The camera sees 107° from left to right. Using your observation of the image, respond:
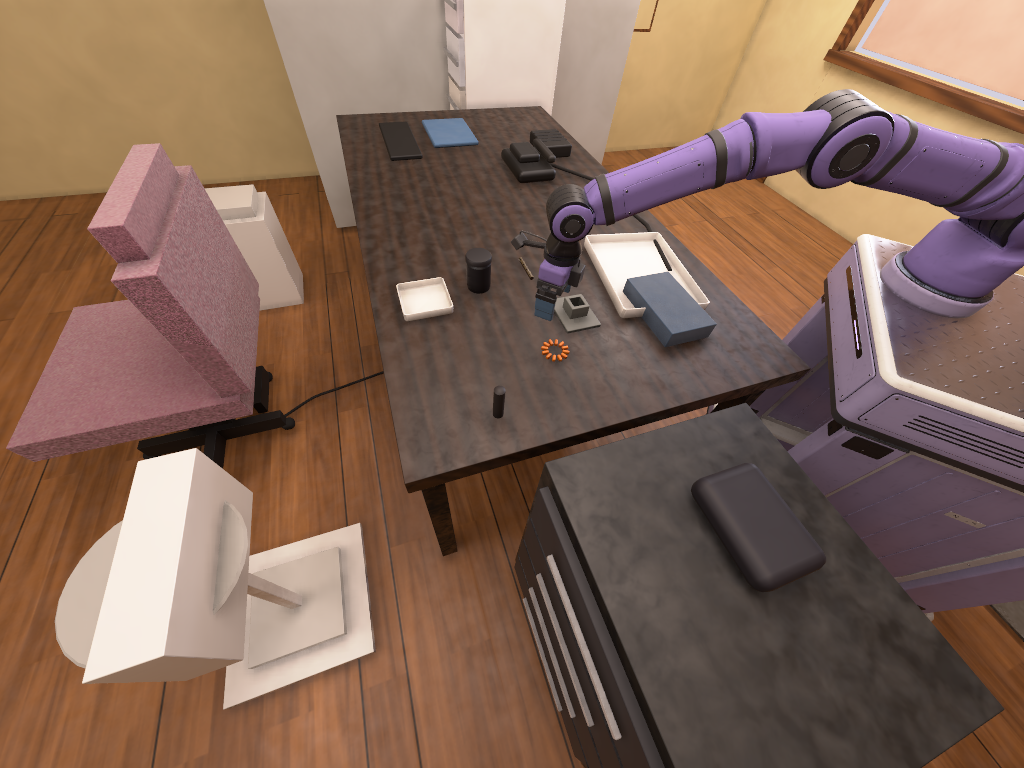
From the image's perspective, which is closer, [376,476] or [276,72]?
[376,476]

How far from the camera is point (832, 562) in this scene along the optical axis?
1.999 ft

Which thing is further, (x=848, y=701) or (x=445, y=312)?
(x=445, y=312)

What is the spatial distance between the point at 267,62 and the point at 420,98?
113.6 centimetres

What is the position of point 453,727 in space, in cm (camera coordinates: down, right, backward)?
(96.7, -16.5, -106.8)

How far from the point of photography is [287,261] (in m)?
1.916

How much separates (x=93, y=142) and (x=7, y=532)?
246.3cm

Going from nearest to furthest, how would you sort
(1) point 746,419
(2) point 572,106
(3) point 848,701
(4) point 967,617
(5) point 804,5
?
(3) point 848,701 → (1) point 746,419 → (4) point 967,617 → (2) point 572,106 → (5) point 804,5

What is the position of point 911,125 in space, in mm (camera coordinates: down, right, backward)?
(-381, 589, -559)

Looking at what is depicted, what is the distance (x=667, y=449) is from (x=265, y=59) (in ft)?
10.621

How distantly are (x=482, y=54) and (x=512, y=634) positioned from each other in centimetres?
242.3

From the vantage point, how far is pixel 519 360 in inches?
36.66

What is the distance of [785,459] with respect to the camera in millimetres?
719

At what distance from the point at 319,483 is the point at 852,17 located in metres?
4.246

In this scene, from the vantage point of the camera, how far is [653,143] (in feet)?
11.902

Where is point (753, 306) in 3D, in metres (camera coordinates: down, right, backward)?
(-0.470, 1.463, -2.297)

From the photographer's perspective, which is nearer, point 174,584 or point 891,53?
point 174,584

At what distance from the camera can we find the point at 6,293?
1957 millimetres

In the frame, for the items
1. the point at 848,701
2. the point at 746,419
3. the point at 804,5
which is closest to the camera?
the point at 848,701

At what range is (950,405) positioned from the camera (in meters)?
0.669

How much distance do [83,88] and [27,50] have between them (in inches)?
8.39

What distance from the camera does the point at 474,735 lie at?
106.0 cm

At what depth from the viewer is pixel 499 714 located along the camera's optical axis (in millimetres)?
1091
